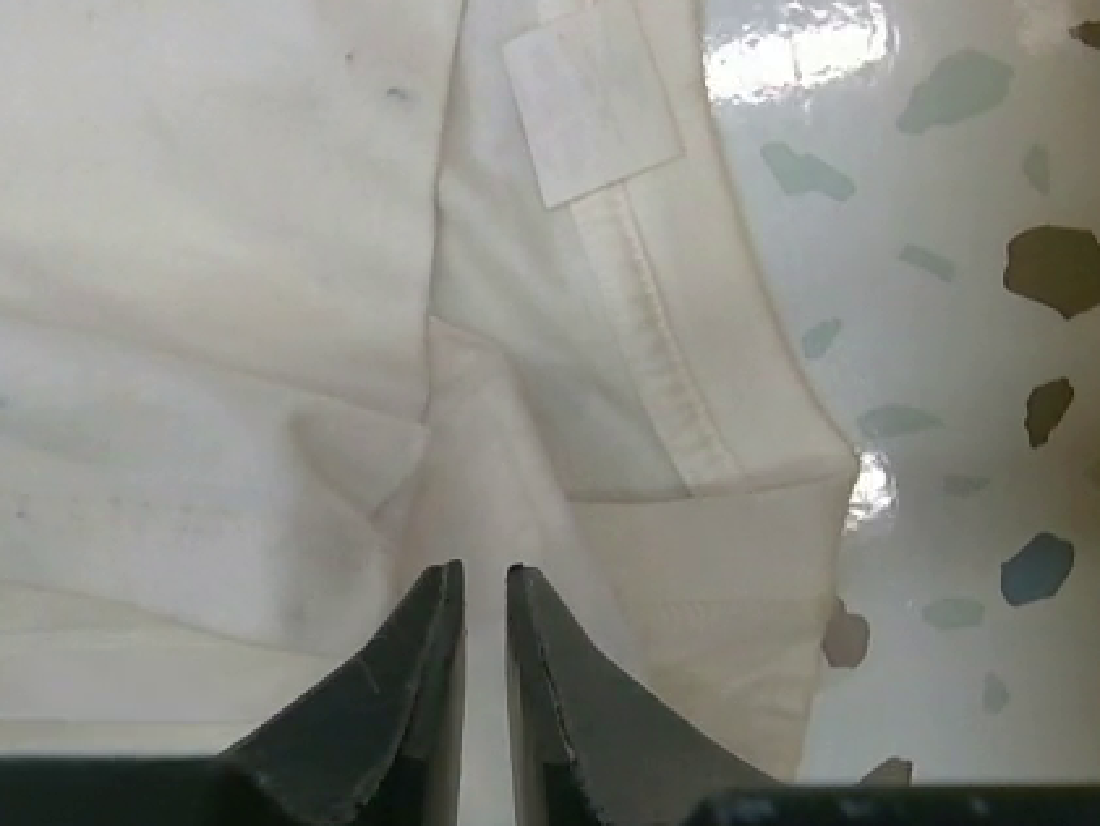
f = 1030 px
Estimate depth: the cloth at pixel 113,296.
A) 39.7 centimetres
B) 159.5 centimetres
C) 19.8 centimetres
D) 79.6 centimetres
C

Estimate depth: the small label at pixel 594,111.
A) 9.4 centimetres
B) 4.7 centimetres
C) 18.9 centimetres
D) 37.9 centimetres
C

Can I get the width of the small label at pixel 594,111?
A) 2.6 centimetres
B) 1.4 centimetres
A

